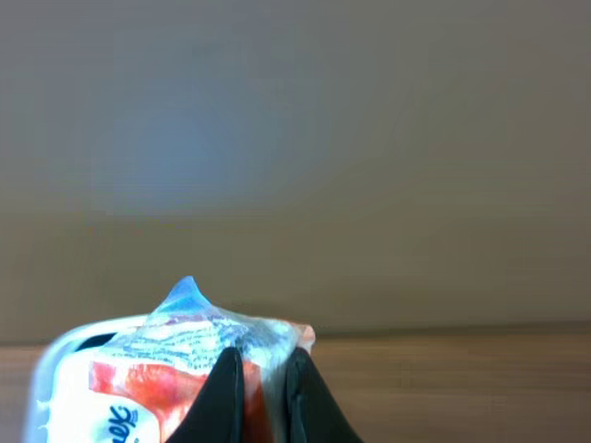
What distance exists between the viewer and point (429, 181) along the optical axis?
0.684ft

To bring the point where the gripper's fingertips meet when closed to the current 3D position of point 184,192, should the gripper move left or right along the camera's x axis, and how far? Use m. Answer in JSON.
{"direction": "left", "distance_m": 0.053}

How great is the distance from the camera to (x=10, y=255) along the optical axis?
235 millimetres

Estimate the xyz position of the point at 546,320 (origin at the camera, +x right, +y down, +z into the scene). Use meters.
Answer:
(0.173, 0.069, 0.289)

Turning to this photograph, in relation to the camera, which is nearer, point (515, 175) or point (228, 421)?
point (228, 421)

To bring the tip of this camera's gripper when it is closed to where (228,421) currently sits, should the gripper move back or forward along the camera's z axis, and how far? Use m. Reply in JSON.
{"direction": "back", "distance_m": 0.034}

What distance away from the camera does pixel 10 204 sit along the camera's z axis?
210 millimetres

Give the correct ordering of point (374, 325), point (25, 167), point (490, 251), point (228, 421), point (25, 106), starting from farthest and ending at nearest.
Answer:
point (374, 325) → point (490, 251) → point (25, 167) → point (25, 106) → point (228, 421)

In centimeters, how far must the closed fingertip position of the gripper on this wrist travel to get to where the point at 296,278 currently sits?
16.0

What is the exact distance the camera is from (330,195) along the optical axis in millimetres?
213

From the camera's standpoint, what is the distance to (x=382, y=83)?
6.85 inches

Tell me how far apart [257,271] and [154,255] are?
64 mm

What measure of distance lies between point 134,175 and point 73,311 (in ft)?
0.444

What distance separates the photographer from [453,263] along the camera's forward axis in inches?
9.78

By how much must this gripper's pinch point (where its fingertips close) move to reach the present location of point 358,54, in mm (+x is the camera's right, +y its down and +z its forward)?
(33, -103, 71)

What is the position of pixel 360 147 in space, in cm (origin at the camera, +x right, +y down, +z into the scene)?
(3.1, -3.6, 19.4)

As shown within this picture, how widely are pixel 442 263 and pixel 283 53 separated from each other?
158mm

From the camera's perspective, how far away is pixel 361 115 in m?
0.184

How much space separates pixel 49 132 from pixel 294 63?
12.1 centimetres

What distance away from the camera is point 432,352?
0.917ft

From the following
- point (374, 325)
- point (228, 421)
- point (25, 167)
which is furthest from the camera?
point (374, 325)

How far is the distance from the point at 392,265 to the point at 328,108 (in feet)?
0.366

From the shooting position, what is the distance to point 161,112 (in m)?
0.180

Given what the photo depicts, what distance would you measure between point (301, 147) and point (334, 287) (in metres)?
0.107

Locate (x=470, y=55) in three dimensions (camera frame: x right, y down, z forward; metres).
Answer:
(0.072, -0.068, 0.168)

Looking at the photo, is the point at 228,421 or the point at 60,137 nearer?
the point at 228,421

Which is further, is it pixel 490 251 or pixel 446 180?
pixel 490 251
